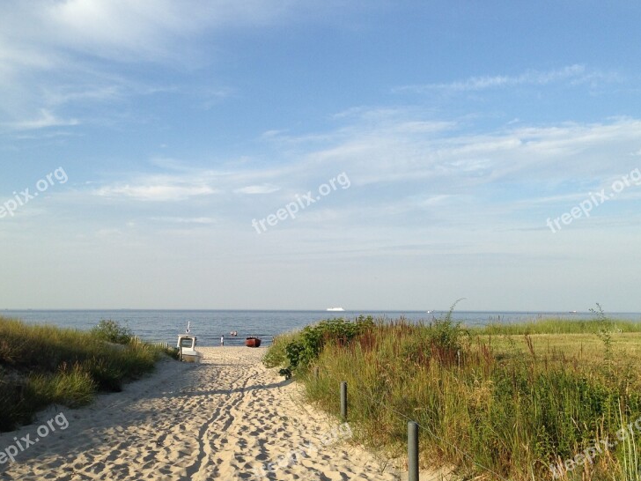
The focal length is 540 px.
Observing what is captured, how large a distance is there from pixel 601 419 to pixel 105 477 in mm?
5776

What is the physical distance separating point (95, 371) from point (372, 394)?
7.87 m

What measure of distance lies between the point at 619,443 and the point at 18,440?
8.07 meters

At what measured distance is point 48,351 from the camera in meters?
13.0

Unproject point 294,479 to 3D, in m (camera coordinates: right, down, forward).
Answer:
(-0.32, 2.99, 6.74)

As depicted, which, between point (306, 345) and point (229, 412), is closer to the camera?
point (229, 412)

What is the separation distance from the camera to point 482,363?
7713 millimetres

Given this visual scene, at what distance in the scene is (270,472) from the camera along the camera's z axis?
23.2 feet

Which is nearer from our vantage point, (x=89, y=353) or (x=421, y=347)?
(x=421, y=347)

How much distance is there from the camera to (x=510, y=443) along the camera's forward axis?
573 cm

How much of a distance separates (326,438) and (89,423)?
4364 millimetres

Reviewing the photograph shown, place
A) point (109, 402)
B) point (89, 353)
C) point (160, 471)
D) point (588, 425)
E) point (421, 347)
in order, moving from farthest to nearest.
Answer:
1. point (89, 353)
2. point (109, 402)
3. point (421, 347)
4. point (160, 471)
5. point (588, 425)

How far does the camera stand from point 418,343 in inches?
411

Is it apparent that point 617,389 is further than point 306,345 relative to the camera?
No

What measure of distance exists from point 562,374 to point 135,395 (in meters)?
10.4

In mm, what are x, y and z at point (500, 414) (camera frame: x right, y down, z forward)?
(1996, 1932, 5967)

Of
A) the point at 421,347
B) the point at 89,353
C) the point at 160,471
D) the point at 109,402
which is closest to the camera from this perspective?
the point at 160,471

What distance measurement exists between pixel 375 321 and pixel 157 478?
32.6ft

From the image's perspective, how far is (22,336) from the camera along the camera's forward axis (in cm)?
1278

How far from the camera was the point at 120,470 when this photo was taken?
7020 mm

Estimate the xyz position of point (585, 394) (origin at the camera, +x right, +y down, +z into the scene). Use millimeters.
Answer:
(2879, 1670, 5831)

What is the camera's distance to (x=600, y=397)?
5.75 meters

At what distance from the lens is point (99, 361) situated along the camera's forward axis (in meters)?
13.8
